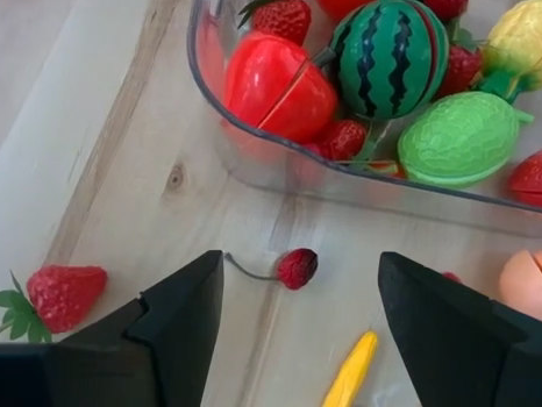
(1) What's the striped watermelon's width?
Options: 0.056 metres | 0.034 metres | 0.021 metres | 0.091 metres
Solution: 0.056 metres
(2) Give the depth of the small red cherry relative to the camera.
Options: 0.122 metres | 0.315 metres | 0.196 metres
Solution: 0.196 metres
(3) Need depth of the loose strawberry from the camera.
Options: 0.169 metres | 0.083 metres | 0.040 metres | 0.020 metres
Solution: 0.169 metres
